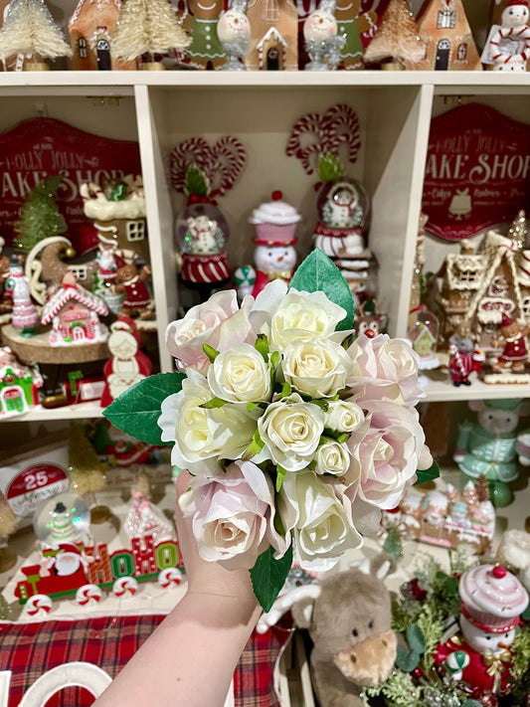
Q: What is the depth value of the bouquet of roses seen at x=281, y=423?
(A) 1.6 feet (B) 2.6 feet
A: (B)
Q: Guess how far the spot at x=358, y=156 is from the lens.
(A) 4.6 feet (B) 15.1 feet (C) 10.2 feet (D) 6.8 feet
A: (A)
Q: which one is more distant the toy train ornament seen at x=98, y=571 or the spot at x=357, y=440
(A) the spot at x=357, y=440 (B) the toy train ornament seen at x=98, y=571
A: (B)
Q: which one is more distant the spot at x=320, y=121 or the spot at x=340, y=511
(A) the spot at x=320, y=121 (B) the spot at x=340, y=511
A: (A)
